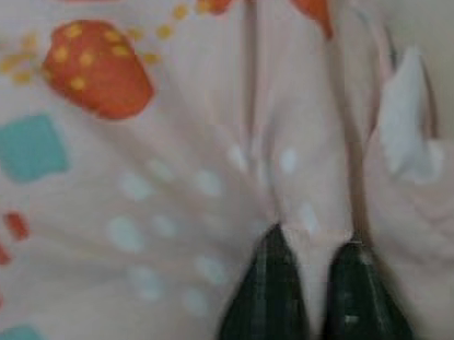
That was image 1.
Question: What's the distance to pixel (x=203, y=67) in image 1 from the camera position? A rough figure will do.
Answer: 5 inches

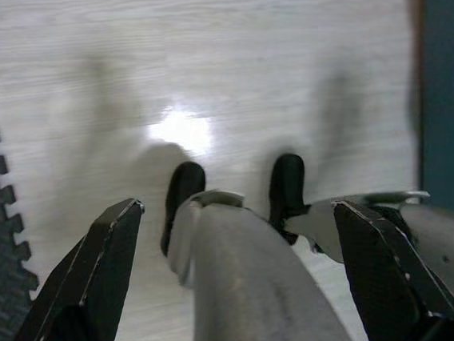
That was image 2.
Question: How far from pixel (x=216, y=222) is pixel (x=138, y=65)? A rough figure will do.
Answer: 17 inches

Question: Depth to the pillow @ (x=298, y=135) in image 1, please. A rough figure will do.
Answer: 4 inches

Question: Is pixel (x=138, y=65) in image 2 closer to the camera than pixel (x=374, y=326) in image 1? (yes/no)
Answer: no

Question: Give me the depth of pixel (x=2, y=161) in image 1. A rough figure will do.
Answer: 4 inches

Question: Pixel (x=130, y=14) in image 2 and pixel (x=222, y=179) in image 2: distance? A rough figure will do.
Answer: 14 inches

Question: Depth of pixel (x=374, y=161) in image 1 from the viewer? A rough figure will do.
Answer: 4 inches

